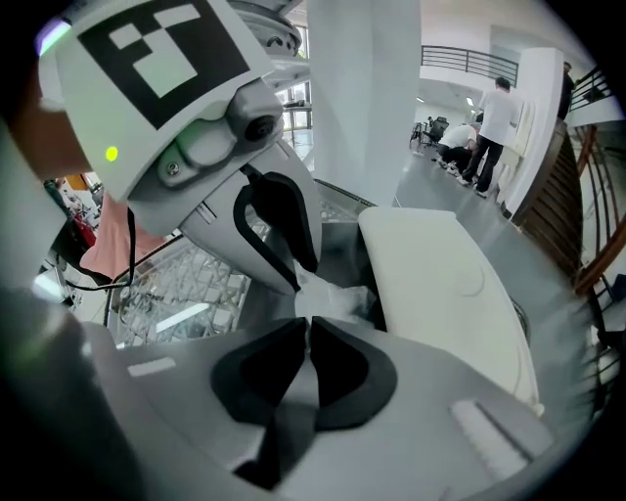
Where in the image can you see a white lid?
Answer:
column 441, row 285
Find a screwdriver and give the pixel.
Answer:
I can't spot any screwdriver.
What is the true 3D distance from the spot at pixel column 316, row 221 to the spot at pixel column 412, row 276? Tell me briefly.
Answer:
~9.8cm
